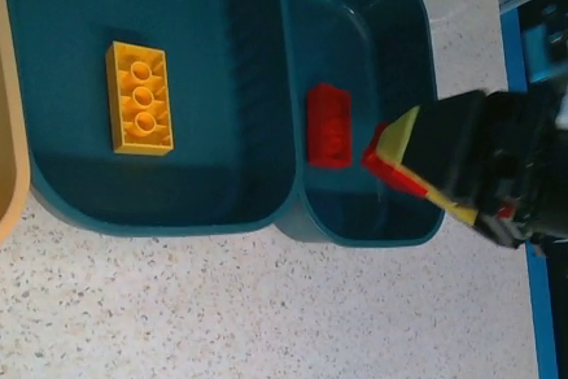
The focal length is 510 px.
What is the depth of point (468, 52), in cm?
61.0
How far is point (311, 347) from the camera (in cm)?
41.4
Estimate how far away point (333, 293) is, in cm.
43.5
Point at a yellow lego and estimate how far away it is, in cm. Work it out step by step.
Position in the image: (139, 78)
Endpoints: (134, 45), (144, 154)
Size in the image = sqrt((144 - 134)**2 + (154 - 45)**2) = 109 px
Actual size ~ 6.8 cm
Depth = focal length * actual size / size in the image = 510 * 6.8 / 109 = 31.8 cm
